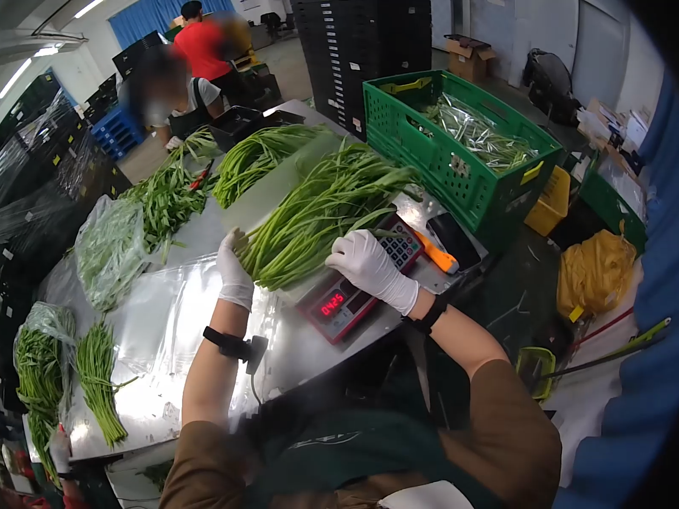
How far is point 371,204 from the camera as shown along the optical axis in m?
0.515

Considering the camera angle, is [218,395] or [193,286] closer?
[218,395]

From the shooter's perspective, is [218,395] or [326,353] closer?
[218,395]

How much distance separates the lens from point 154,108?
3.565 feet

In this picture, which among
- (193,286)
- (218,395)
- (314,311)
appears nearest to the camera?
(218,395)

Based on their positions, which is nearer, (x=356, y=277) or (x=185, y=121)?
(x=356, y=277)

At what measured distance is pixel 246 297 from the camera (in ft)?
1.392

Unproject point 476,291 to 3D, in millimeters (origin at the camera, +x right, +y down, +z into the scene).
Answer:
(773, 203, 1308)

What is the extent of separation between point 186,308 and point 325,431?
46.2 centimetres

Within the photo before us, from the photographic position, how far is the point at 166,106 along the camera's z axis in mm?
1045

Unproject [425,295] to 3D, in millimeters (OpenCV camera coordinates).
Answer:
(142, 67, 412)

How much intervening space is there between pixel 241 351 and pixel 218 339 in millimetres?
44

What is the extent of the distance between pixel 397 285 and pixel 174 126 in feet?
4.516

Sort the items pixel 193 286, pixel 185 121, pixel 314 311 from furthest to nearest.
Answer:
pixel 185 121, pixel 193 286, pixel 314 311

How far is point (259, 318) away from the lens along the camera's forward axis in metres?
0.566

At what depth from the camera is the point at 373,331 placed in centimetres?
52.2

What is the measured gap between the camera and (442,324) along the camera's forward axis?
0.395m

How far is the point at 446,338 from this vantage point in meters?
0.390

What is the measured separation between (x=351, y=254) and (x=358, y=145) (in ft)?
1.152

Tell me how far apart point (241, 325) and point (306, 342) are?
178 millimetres

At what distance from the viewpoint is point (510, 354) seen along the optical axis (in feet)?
3.784

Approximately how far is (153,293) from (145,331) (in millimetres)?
128

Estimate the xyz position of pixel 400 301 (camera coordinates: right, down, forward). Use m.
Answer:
(0.101, 0.076, 0.415)
